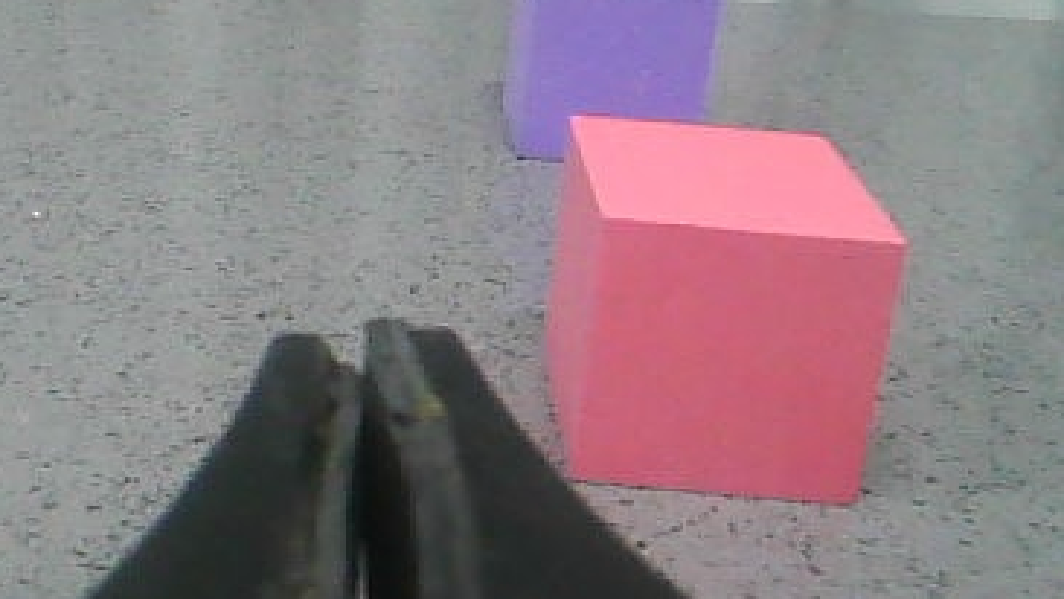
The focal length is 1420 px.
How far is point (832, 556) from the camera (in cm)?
28.1
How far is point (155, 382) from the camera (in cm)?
32.4
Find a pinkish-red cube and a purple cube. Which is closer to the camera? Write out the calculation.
Pinkish-red cube: pixel (725, 254), depth ~ 28.1 cm
Purple cube: pixel (609, 27), depth ~ 46.5 cm
Depths: 28.1 < 46.5
Closer: pinkish-red cube
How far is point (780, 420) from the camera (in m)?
0.292
